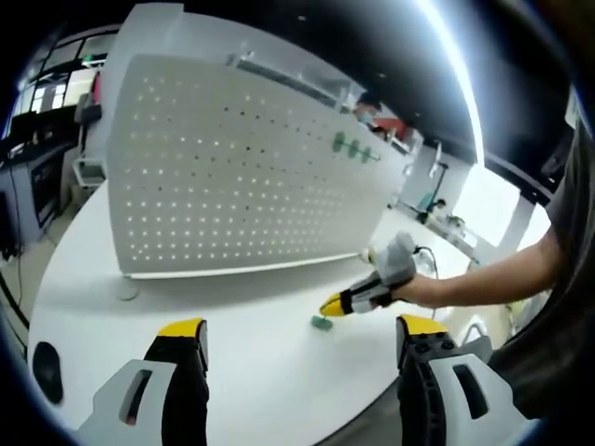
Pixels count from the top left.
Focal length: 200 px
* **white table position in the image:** (250, 373)
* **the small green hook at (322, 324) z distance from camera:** 34 cm
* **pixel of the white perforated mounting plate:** (241, 176)
